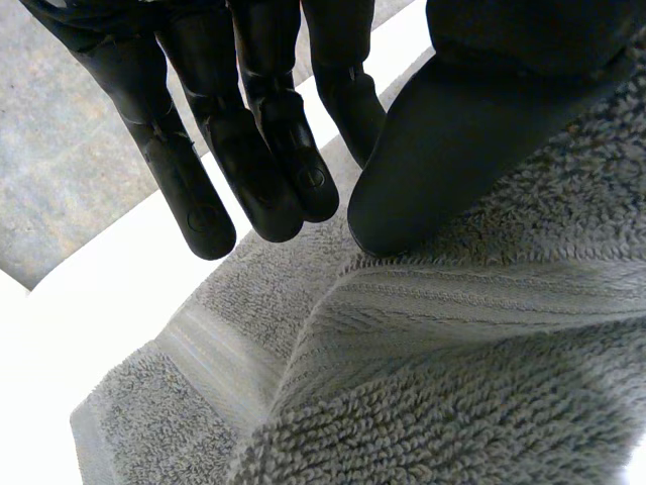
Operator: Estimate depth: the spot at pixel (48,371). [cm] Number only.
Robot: 36.8
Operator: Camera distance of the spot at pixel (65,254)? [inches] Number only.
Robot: 24.6
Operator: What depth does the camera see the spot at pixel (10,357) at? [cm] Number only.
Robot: 43.6
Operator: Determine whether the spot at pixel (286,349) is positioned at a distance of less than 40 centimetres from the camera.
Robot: yes
